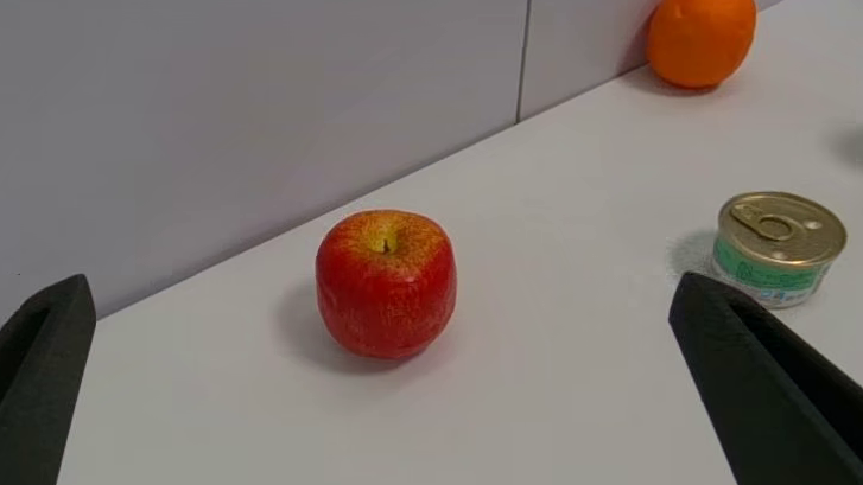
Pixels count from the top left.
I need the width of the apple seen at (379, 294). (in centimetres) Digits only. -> 7.4
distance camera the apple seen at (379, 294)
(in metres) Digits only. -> 0.395
